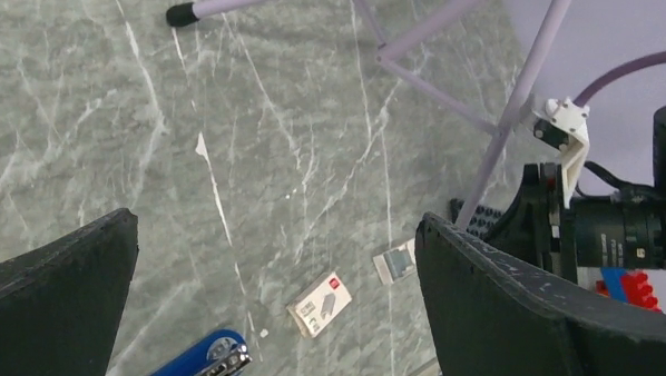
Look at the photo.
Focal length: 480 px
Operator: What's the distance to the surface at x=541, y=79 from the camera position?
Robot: It's roughly 823 mm from the lens.
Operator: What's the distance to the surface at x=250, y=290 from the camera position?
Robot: It's roughly 398 mm from the lens.
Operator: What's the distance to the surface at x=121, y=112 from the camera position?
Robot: It's roughly 369 mm from the lens.
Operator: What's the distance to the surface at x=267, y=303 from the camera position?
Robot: It's roughly 406 mm from the lens.
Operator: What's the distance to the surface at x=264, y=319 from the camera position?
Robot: It's roughly 400 mm from the lens.
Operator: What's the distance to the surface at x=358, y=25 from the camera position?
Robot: It's roughly 570 mm from the lens.
